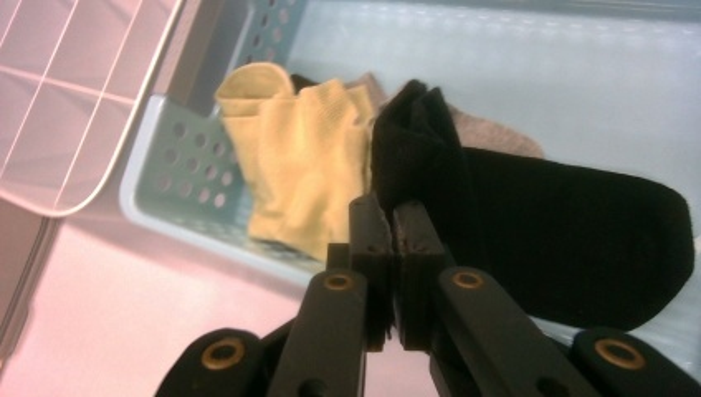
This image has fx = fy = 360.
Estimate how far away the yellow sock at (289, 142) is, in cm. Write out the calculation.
Real size ≈ 8.5 cm
Endpoints: (267, 239), (303, 88)
Apparent size = √((303 − 267)² + (239 − 88)²) = 155 px
Depth = focal length × real size ÷ apparent size = 360 × 8.5 ÷ 155 = 19.7 cm
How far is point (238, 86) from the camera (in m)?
0.214
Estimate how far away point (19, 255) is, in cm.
31.6
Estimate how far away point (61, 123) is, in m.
0.280
